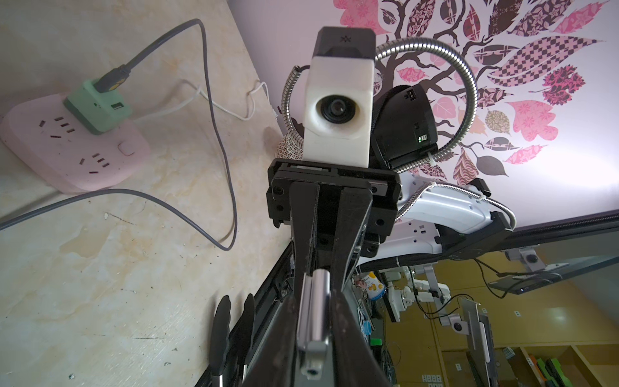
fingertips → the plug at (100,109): 11.0 in
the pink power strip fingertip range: 11.1 in
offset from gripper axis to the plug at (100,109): left by 8.5 in and up by 2.1 in
